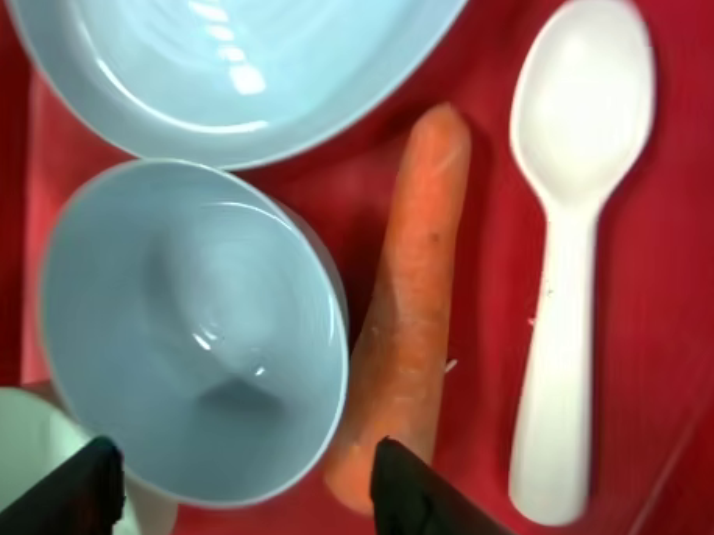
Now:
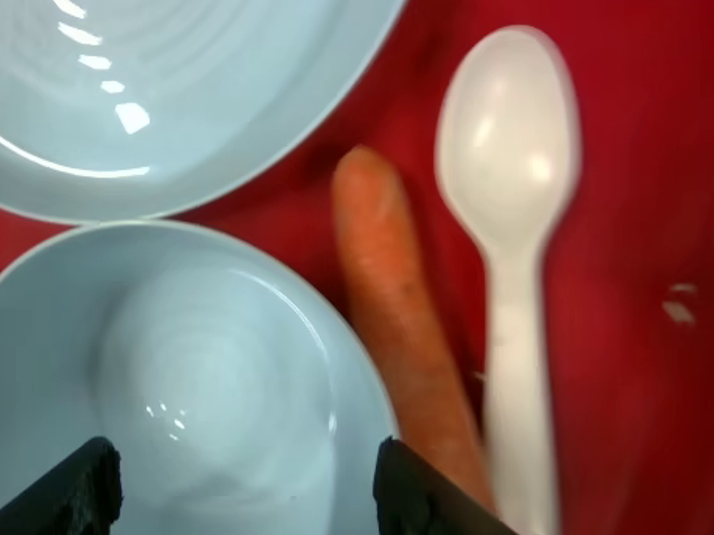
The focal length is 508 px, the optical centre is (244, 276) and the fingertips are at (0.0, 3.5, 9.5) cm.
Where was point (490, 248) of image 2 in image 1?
[549, 203]
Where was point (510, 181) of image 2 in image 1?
[577, 140]
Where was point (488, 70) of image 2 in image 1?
[566, 31]
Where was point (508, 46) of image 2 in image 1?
[588, 8]
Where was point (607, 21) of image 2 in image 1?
out of view
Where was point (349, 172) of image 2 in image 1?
[427, 127]
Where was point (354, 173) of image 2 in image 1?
[430, 128]
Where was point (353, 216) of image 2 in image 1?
[416, 165]
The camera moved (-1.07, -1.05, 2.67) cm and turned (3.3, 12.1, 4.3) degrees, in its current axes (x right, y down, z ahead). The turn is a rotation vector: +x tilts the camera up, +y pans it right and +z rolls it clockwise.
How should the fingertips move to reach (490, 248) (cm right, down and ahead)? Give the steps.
Same point in image 1: (549, 203)
Lens distortion: small
Without the rotation = (549, 203) rotated by (-3.3, -12.1, -4.3) degrees = (412, 221)
Parallax in x = 412 - 490 = -78 px
Pixels from centre = 412 - 244 = 168 px
Depth = (focal length * move right - pixels from centre * move ahead) / parallax = (508 * (-1.07) - 168 * 2.67) / (-78) = (-543.56 - 448.56) / (-78) = -992.12 / (-78) = 12.7 cm
Right of the camera = (x - centre x) * depth / focal length = (490 - 244) * 12.7 / 508 = 6.1 cm
Down from the camera = (y - centre y) * depth / focal length = (248 - 276) * 12.7 / 508 = -0.7 cm
From the fingertips = (right, down, depth) - fingertips = (6.1, -0.7, 12.7) - (0.0, 3.5, 9.5) = (6.1, -4.2, 3.2) cm
Would closing now pinch that exact spot? no
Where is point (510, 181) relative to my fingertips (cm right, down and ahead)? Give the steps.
Same point in image 1: (577, 140)
Lens distortion: small
Without the rotation = (577, 140) rotated by (-3.3, -12.1, -4.3) degrees = (429, 165)
Parallax in x = 429 - 510 = -81 px
Pixels from centre = 429 - 244 = 185 px
Depth = (focal length * move right - pixels from centre * move ahead) / parallax = (508 * (-1.07) - 185 * 2.67) / (-81) = (-543.56 - 493.95) / (-81) = -1037.51 / (-81) = 12.8 cm
Right of the camera = (x - centre x) * depth / focal length = (510 - 244) * 12.8 / 508 = 6.7 cm
Down from the camera = (y - centre y) * depth / focal length = (181 - 276) * 12.8 / 508 = -2.4 cm
From the fingertips = (right, down, depth) - fingertips = (6.7, -2.4, 12.8) - (0.0, 3.5, 9.5) = (6.7, -5.9, 3.3) cm
Would closing now pinch that exact spot? no
